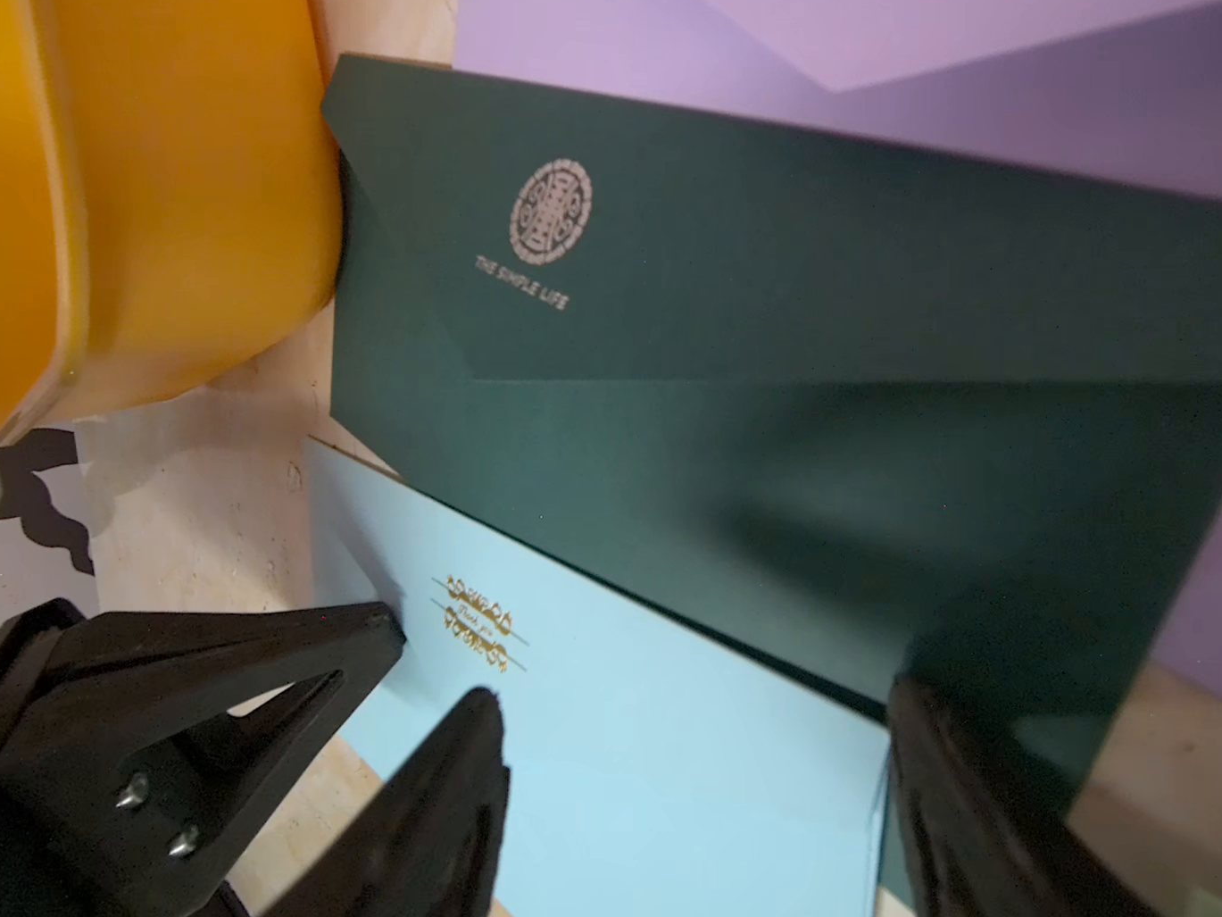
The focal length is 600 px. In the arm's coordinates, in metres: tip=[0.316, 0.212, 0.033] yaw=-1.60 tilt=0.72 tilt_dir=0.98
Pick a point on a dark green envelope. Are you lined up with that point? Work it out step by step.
Dark green envelope: pixel (790, 435)
Spot straight below the gripper: (771, 654)
Error right in the picture ≈ 0.004 m
Error up in the picture ≈ 0.040 m
Picture right, in the arm's axes = (cos(yaw), sin(yaw)) = (cos(-1.60), sin(-1.60)) = (-0.029, -1.000)
Picture up, in the arm's axes = (-sin(yaw), cos(yaw)) = (1.000, -0.029)
Move = error right · picture right + error up · picture up = 0.004 · (-0.029, -1.000) + 0.040 · (1.000, -0.029) = (0.040, -0.005) m
New position = tip + move = (0.316, 0.212) + (0.040, -0.005) = (0.356, 0.207) m
Length of the move = √(0.040² + (-0.005)²) = 0.040 m
Lined up (within 0.02 m)? 0.040 ≥ 0.02, so no
